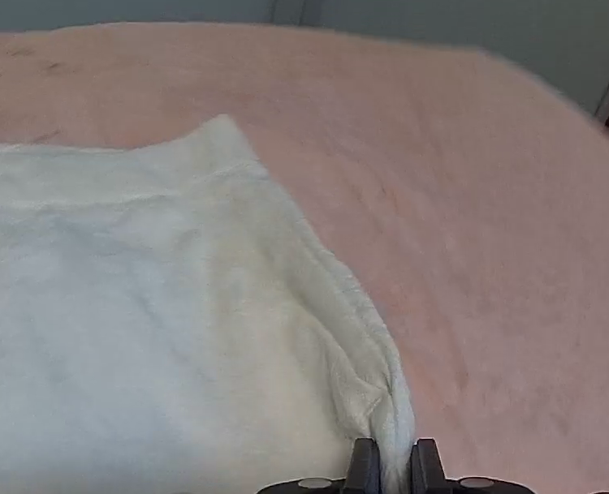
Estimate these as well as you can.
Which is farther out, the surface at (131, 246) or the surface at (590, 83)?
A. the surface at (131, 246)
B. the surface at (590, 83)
B.

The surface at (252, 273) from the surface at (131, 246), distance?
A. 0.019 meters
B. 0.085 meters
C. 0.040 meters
C.

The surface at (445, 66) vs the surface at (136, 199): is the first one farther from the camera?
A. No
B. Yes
B.

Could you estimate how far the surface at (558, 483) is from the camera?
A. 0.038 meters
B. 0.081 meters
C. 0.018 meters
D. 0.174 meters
D.

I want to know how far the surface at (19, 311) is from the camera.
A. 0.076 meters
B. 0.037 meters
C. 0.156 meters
C.

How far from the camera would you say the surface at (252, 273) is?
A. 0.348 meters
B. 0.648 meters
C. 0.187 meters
C.

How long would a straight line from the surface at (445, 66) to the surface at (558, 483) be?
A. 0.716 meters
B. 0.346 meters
B.

